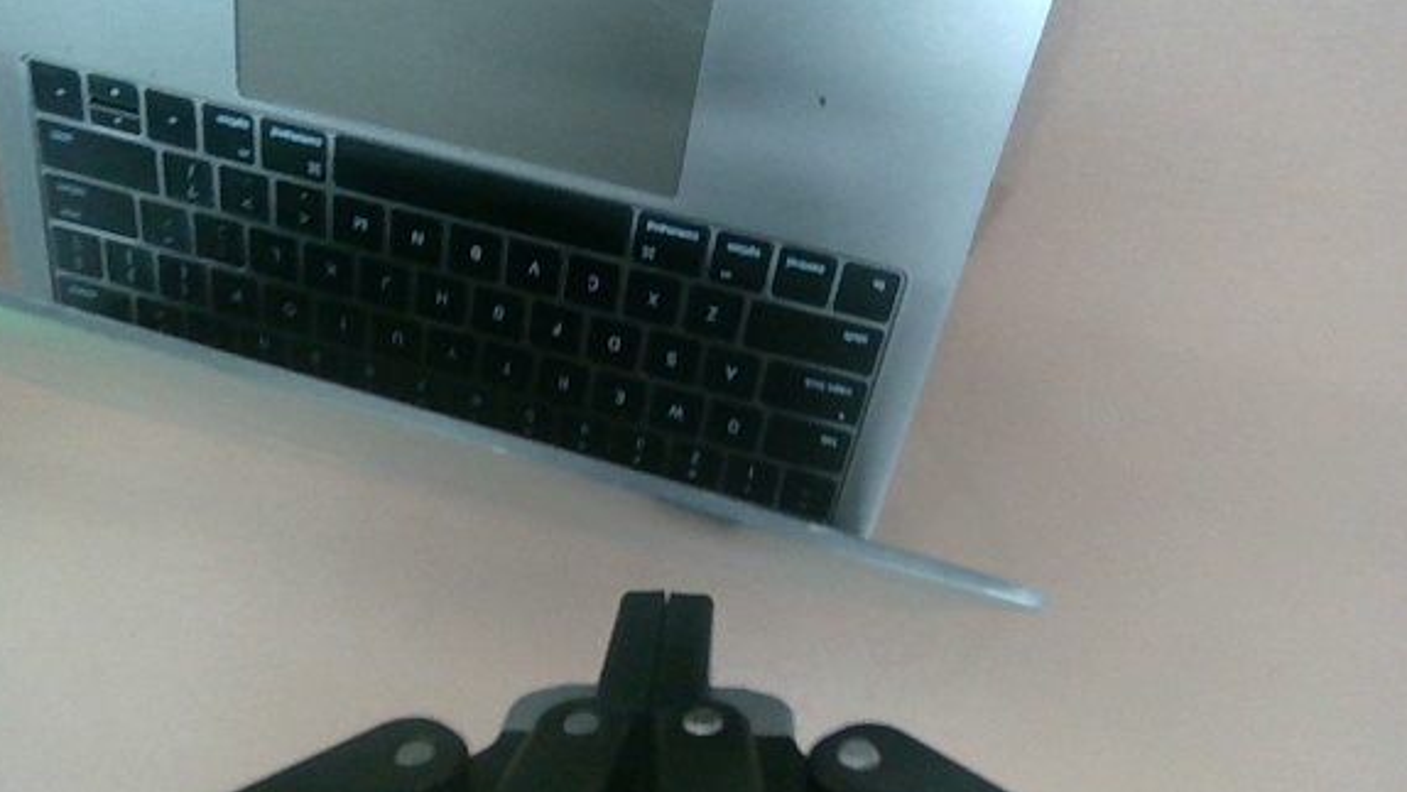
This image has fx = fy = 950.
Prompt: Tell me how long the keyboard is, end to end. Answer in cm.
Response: about 27.2 centimetres

